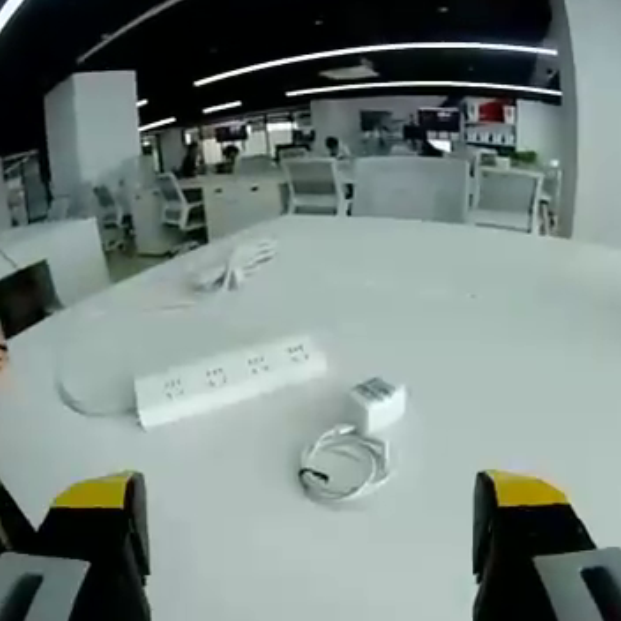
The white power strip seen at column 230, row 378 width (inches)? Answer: Around 2.1 inches.
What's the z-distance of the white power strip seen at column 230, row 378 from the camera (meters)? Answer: Around 0.364 meters.
